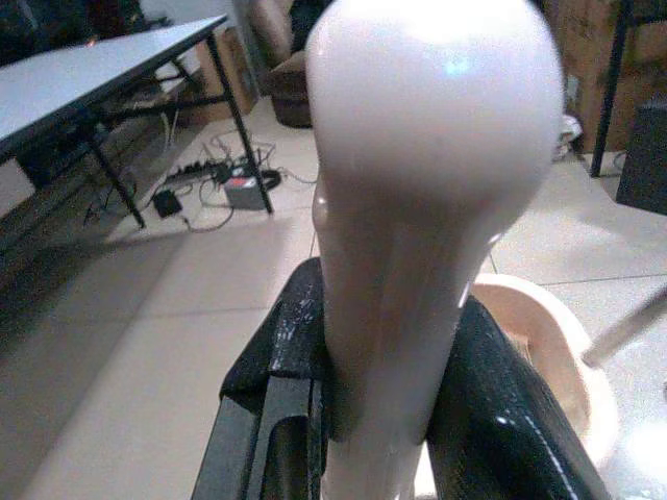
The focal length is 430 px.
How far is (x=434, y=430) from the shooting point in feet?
0.245

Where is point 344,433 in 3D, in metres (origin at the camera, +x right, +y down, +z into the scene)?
(0.001, 0.032, 0.073)

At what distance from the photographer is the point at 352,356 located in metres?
0.062

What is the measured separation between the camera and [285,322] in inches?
2.62

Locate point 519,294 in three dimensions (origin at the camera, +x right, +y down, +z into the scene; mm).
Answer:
(221, 56, 514)

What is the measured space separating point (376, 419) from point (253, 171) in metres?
1.395

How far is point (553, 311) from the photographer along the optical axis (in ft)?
1.577

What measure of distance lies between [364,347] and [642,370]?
98.1cm

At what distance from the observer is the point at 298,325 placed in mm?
65

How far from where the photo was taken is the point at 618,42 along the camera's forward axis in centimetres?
109.9

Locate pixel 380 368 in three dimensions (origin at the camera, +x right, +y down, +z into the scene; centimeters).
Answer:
(0.6, 1.7, 6.2)

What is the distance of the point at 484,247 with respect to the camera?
0.062 m

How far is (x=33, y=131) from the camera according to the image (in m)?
0.585

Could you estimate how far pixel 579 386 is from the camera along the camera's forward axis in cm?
42.8

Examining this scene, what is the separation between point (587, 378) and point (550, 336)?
0.068 metres

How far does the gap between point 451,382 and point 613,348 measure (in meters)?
0.428
